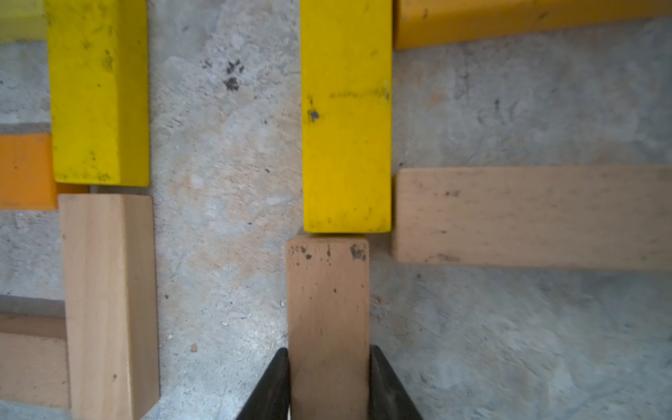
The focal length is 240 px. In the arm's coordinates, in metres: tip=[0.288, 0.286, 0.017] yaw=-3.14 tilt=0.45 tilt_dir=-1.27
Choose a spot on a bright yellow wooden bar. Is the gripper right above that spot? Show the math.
Bright yellow wooden bar: pixel (347, 116)
Going straight down, the gripper lands at: (327, 357)
Error right in the picture ≈ 0.007 m
Error up in the picture ≈ 0.084 m
Picture right, in the arm's axes = (cos(yaw), sin(yaw)) = (cos(-3.14), sin(-3.14)) = (-1.000, -0.002)
Picture up, in the arm's axes = (-sin(yaw), cos(yaw)) = (0.002, -1.000)
Move = error right × picture right + error up × picture up = 0.007 × (-1.000, -0.002) + 0.084 × (0.002, -1.000) = (-0.007, -0.084) m
Target = tip + move = (0.288, 0.286) + (-0.007, -0.084) = (0.281, 0.202) m
Distance to move = √((-0.007)² + (-0.084)²) = 0.084 m
Lined up (within 0.02 m)? 0.084 ≥ 0.02, so no
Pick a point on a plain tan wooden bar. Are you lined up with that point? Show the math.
Plain tan wooden bar: pixel (327, 309)
Going straight down, the gripper lands at: (327, 357)
Error right in the picture ≈ 0.002 m
Error up in the picture ≈ 0.023 m
Picture right, in the arm's axes = (cos(yaw), sin(yaw)) = (cos(-3.14), sin(-3.14)) = (-1.000, -0.002)
Picture up, in the arm's axes = (-sin(yaw), cos(yaw)) = (0.002, -1.000)
Move = error right × picture right + error up × picture up = 0.002 × (-1.000, -0.002) + 0.023 × (0.002, -1.000) = (-0.002, -0.023) m
Target = tip + move = (0.288, 0.286) + (-0.002, -0.023) = (0.286, 0.263) m
Distance to move = √((-0.002)² + (-0.023)²) = 0.023 m
Lined up (within 0.02 m)? 0.023 ≥ 0.02, so no
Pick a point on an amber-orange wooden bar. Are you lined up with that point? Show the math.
Amber-orange wooden bar: pixel (527, 21)
Going straight down, the gripper lands at: (327, 357)
Error right in the picture ≈ 0.065 m
Error up in the picture ≈ 0.113 m
Picture right, in the arm's axes = (cos(yaw), sin(yaw)) = (cos(-3.14), sin(-3.14)) = (-1.000, -0.002)
Picture up, in the arm's axes = (-sin(yaw), cos(yaw)) = (0.002, -1.000)
Move = error right × picture right + error up × picture up = 0.065 × (-1.000, -0.002) + 0.113 × (0.002, -1.000) = (-0.065, -0.113) m
Target = tip + move = (0.288, 0.286) + (-0.065, -0.113) = (0.223, 0.173) m
Distance to move = √((-0.065)² + (-0.113)²) = 0.130 m
Lined up (within 0.02 m)? 0.130 ≥ 0.02, so no
